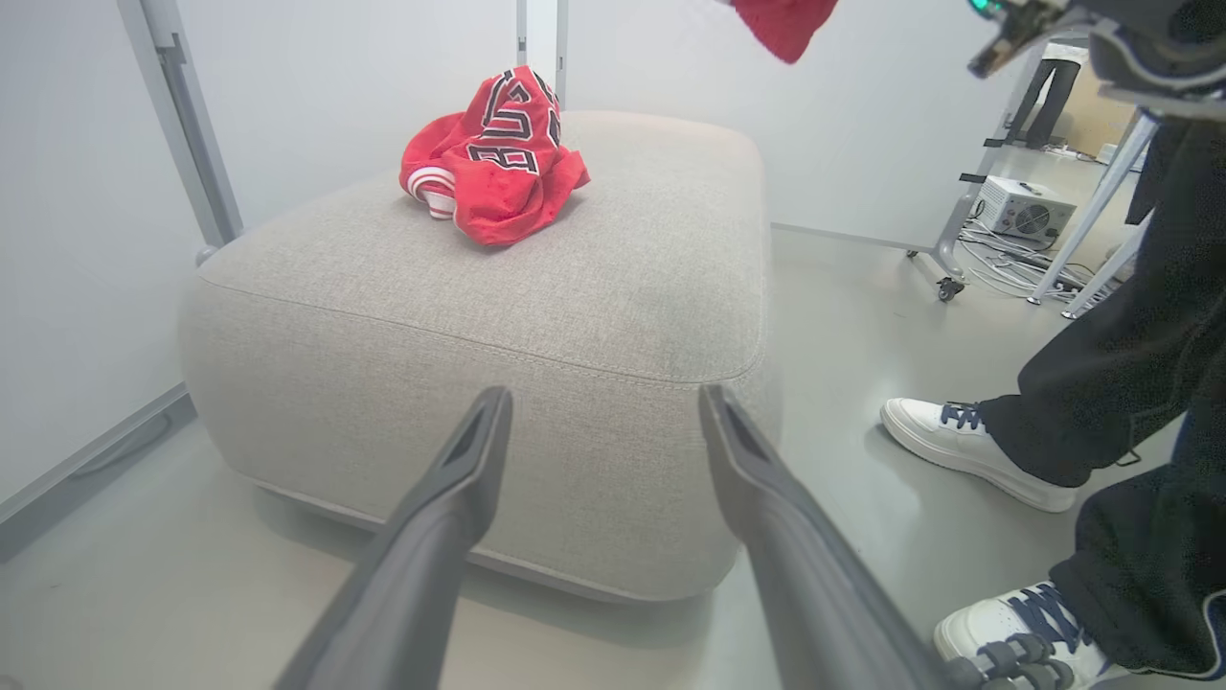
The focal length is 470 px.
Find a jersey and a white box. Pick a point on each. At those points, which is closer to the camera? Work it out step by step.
Jersey: pixel (491, 158), depth ≈ 38.6 cm
White box: pixel (1019, 206), depth ≈ 143.5 cm
Comparison: 38.6 < 143.5
Closer: jersey
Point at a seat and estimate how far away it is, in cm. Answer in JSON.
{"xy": [498, 287], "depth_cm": 34.6}
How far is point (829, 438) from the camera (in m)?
0.702
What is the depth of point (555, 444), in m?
0.317
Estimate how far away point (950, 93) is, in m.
0.957
